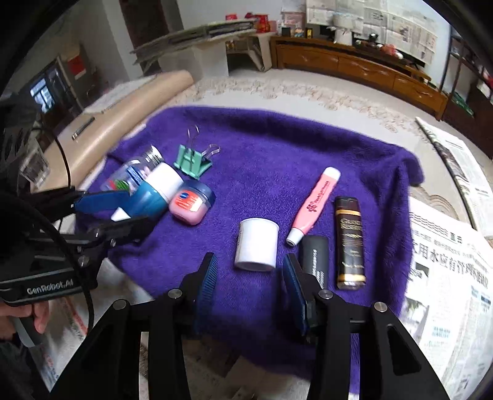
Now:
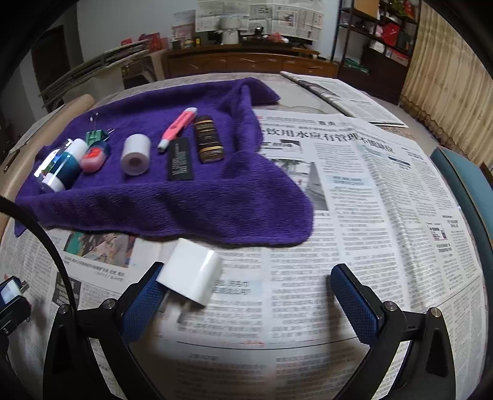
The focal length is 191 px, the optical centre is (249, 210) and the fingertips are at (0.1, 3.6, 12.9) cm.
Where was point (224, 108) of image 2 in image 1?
[371, 185]
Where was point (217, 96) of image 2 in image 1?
[363, 157]
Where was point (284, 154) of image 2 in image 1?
[412, 290]
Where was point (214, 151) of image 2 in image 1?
[356, 283]
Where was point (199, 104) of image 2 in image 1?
[339, 160]
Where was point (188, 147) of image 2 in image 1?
[326, 257]
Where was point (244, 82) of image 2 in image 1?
[403, 158]
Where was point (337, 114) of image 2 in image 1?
[466, 223]
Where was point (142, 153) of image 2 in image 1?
[268, 263]
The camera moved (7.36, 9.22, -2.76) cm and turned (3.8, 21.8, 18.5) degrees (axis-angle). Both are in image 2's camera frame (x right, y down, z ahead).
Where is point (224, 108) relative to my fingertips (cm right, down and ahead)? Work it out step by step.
Same point in image 1: (371, 185)
Lens distortion: too large to triangulate
Estimated depth ≈ 22.1 cm
Right of the camera ≈ -3.3 cm
Down from the camera ≈ -13.3 cm
From the fingertips = (right, down, depth) − fingertips = (-3.3, -13.3, 22.1) − (0.1, 3.6, 12.9) = (-3.4, -16.9, 9.2) cm
Would closing now pinch that exact spot? no
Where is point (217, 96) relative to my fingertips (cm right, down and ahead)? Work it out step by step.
Same point in image 1: (363, 157)
Lens distortion: too large to triangulate
Estimated depth ≈ 22.8 cm
Right of the camera ≈ -4.5 cm
Down from the camera ≈ -15.9 cm
From the fingertips = (right, down, depth) − fingertips = (-4.5, -15.9, 22.8) − (0.1, 3.6, 12.9) = (-4.6, -19.5, 9.9) cm
Would closing now pinch that exact spot? no
